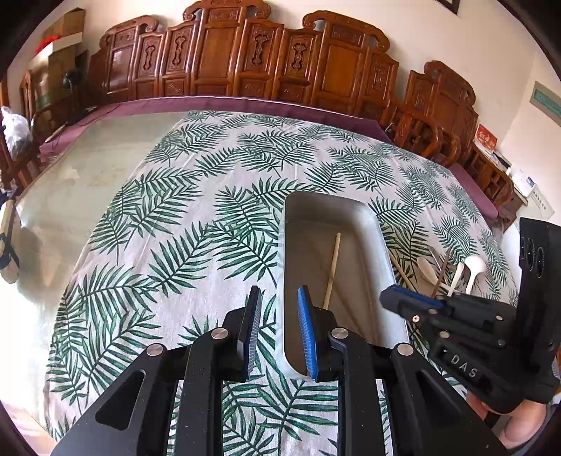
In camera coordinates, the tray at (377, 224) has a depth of 0.253 meters.
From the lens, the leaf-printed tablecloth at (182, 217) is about 0.275 meters away.
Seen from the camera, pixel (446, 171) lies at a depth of 0.612 meters.
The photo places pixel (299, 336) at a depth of 0.204 meters.
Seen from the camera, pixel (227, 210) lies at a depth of 0.296 meters.
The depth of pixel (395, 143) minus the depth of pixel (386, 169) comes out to 0.464 meters.
